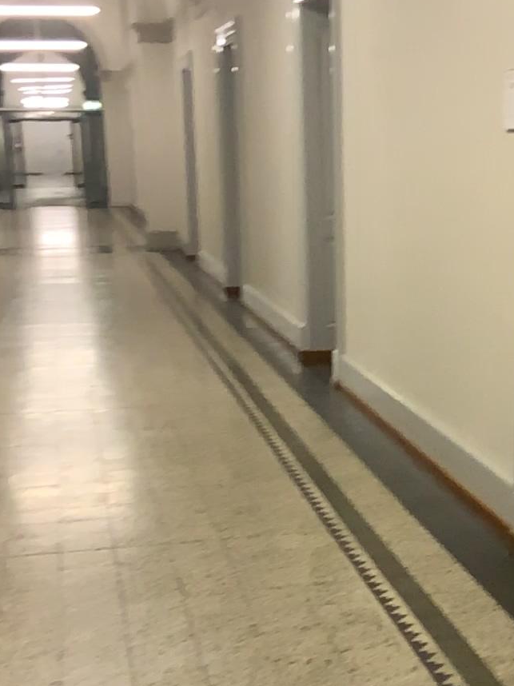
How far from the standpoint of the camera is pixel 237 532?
15.8ft

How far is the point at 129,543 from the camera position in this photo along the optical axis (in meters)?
4.72

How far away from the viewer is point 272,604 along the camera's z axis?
4.11 m

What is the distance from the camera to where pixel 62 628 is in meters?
3.97
